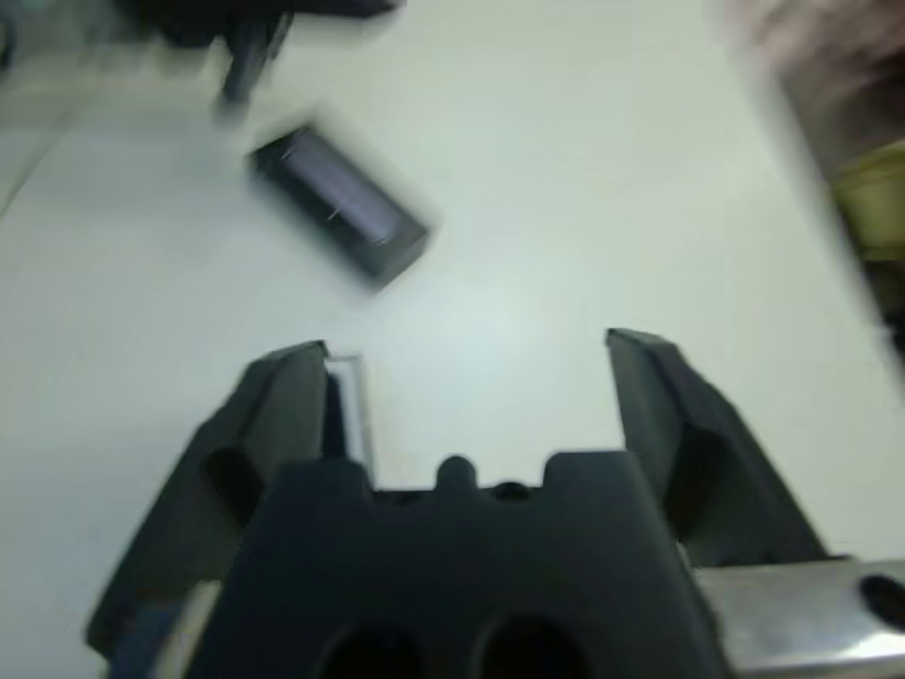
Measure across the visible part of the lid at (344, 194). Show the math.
True size ≈ 4.7 cm
Opposite edges: (316, 225), (365, 174)
Size in pixels = √((365 - 316)² + (225 - 174)²) = 71 px
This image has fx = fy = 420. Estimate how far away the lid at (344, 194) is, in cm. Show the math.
Depth = focal length · true size / size in pixels = 420 · 4.7 / 71 = 27.8 cm
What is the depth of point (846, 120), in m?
2.124
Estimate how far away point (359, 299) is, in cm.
26.9
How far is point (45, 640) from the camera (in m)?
0.167
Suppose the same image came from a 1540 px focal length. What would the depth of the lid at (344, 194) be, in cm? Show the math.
Depth = focal length · true size / size in pixels = 1540 · 4.7 / 71 = 101.9 cm
